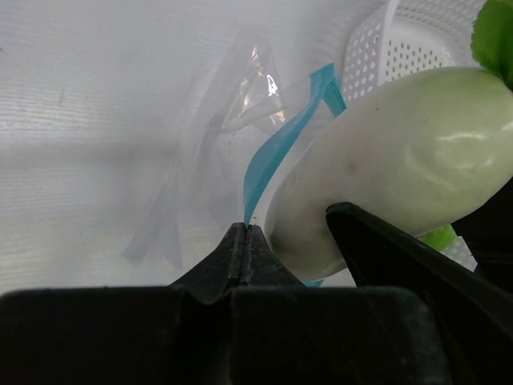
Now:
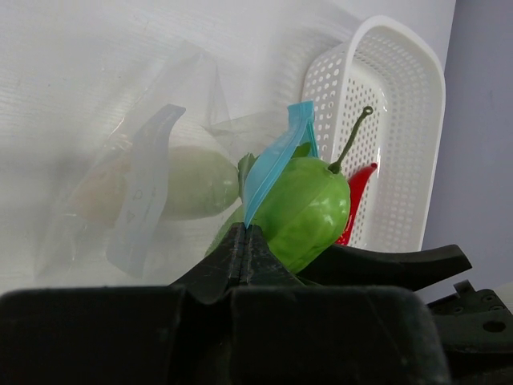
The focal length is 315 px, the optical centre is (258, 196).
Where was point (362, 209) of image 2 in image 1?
hidden
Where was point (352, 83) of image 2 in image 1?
[406, 48]
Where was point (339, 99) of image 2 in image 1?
[379, 68]
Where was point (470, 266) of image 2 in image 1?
moved
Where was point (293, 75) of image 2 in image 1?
[332, 50]
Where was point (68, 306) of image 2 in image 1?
on the gripper
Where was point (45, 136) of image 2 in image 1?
[87, 143]
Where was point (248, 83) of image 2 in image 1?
[280, 66]
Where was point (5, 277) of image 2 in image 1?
[67, 269]
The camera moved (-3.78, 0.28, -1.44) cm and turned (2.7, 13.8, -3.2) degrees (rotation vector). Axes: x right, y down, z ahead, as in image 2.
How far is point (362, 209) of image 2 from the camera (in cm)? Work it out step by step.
Match in image 1: hidden, so can't triangulate
Depth by eye ≈ 50.6 cm
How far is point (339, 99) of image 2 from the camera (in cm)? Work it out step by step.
Match in image 1: (379, 68)
Lens distortion: small
Without the rotation = (379, 68) rotated by (-2.7, -13.8, 3.2) degrees = (303, 97)
Disparity in x = 303 - 339 = -36 px
Pixels from centre = 303 - 258 = 45 px
Depth = (focal length * move right - pixels from centre * move ahead) / disparity = (315 * (-3.78) - 45 * (-1.44)) / (-36) = (-1190.7 - (-64.8)) / (-36) = -1125.9 / (-36) = 31.3 cm
